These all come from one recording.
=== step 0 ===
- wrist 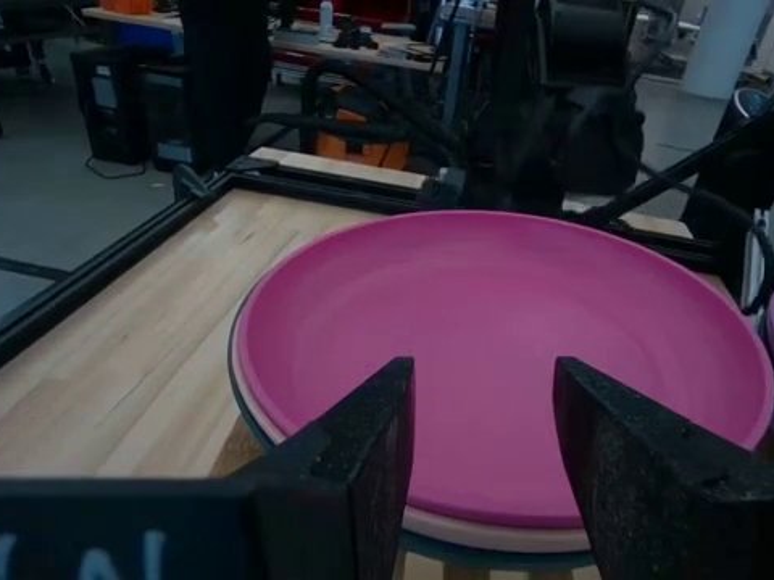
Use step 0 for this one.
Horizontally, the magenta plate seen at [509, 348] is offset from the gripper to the right.
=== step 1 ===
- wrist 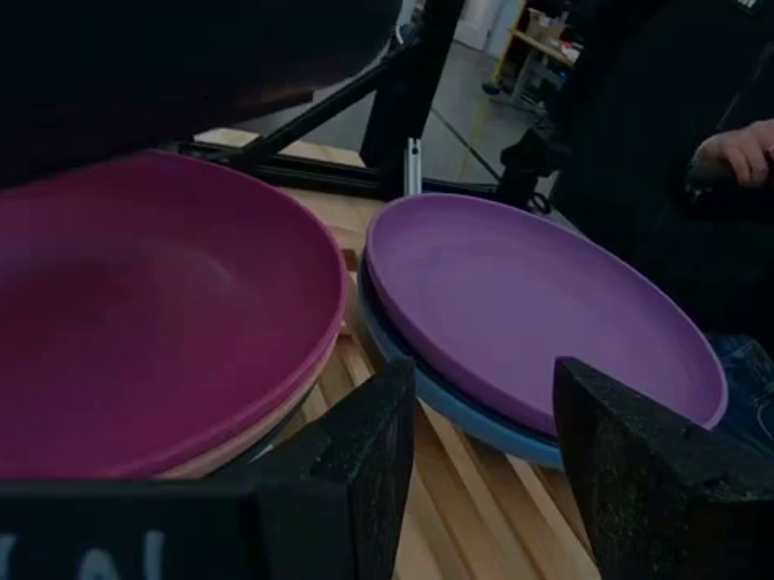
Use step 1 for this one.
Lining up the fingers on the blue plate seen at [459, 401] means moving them 1 cm left and 5 cm down.
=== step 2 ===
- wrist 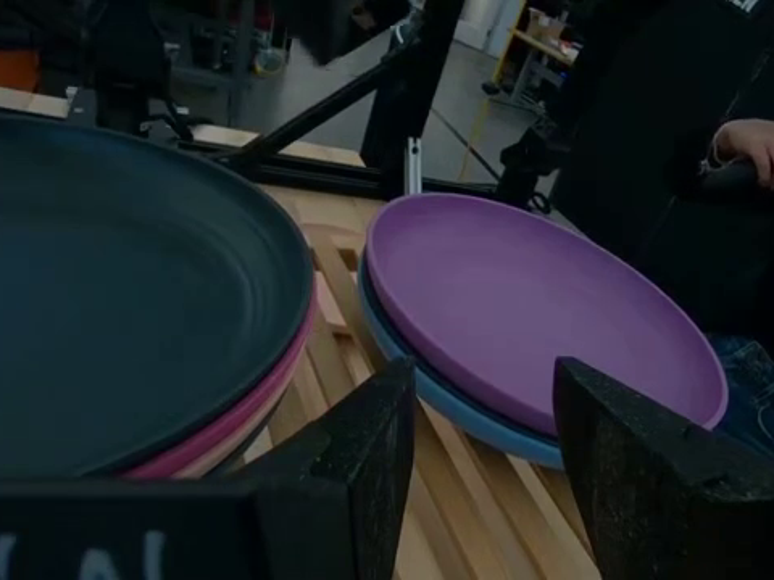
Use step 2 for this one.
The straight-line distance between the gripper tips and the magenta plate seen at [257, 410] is 8 cm.
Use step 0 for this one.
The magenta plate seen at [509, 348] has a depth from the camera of 23 cm.
